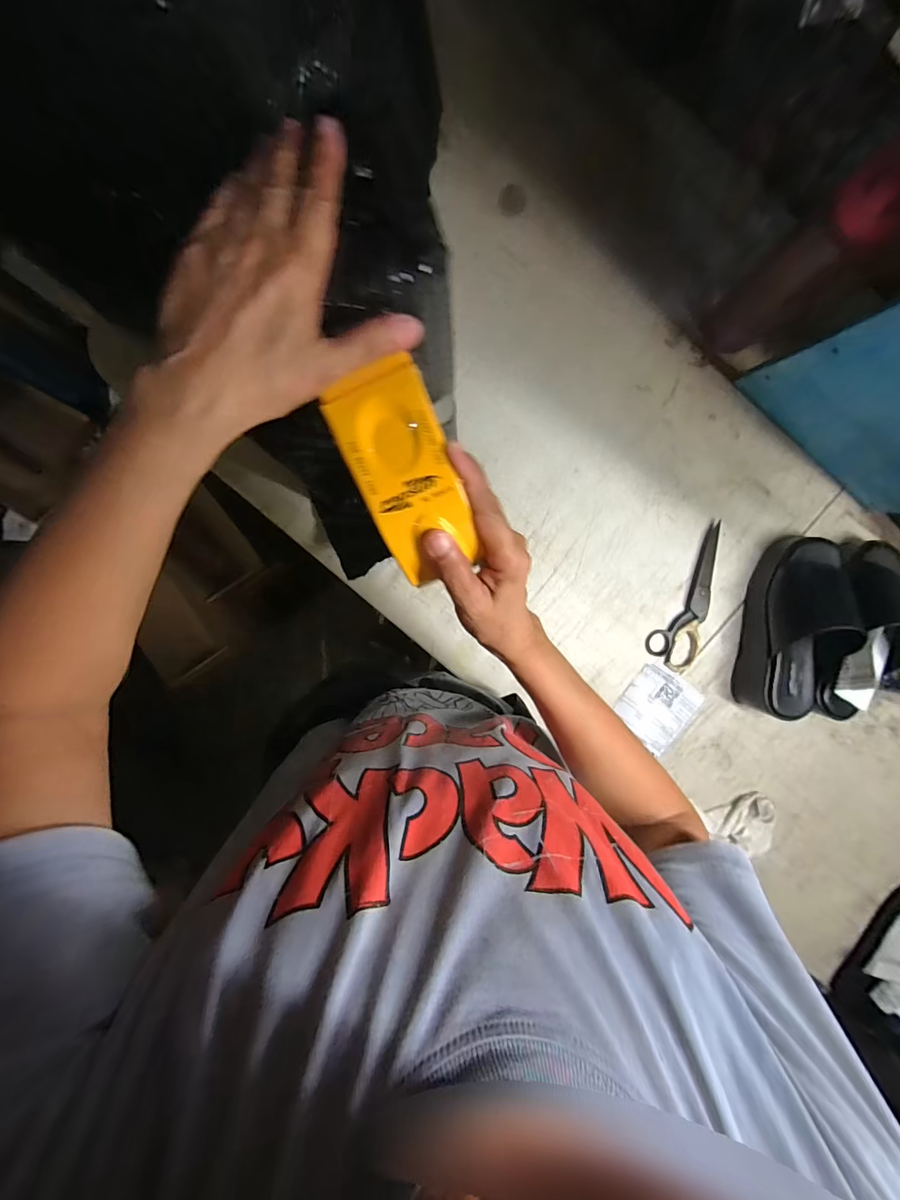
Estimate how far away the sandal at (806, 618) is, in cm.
52.9
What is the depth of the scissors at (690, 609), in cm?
57.0
